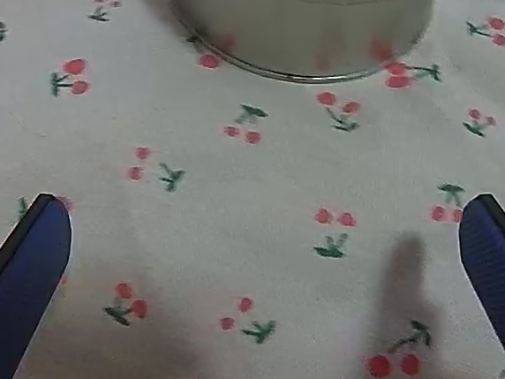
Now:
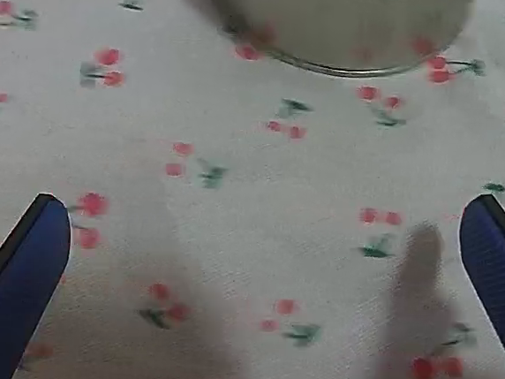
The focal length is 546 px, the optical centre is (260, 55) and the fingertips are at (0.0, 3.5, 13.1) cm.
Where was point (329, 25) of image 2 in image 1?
[287, 33]
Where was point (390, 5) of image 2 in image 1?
[347, 13]
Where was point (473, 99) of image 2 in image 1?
[431, 103]
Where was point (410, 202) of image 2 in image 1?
[367, 204]
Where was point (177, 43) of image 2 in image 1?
[142, 53]
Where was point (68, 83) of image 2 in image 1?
[38, 92]
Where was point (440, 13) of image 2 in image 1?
[398, 20]
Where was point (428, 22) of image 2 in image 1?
[385, 29]
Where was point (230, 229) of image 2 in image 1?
[191, 230]
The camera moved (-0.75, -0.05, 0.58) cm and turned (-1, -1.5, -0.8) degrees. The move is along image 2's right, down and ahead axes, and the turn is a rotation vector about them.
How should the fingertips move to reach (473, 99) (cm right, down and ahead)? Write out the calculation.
In image 1: (431, 103)
Lens distortion: too large to triangulate
Depth by eye ≈ 15.7 cm
Right of the camera ≈ 6.5 cm
Down from the camera ≈ 1.3 cm
From the fingertips = (right, down, depth) - fingertips = (6.5, 1.3, 15.7) - (0.0, 3.5, 13.1) = (6.5, -2.2, 2.6) cm
If I closed now, would that point be between the fingertips? no
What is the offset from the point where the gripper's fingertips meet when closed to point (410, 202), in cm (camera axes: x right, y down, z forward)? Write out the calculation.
In image 1: (367, 204)
Lens distortion: too large to triangulate
Depth by eye ≈ 13.9 cm
Right of the camera ≈ 4.0 cm
Down from the camera ≈ 3.9 cm
From the fingertips = (right, down, depth) - fingertips = (4.0, 3.9, 13.9) - (0.0, 3.5, 13.1) = (4.0, 0.4, 0.8) cm
If I closed now, would that point be between the fingertips? maybe
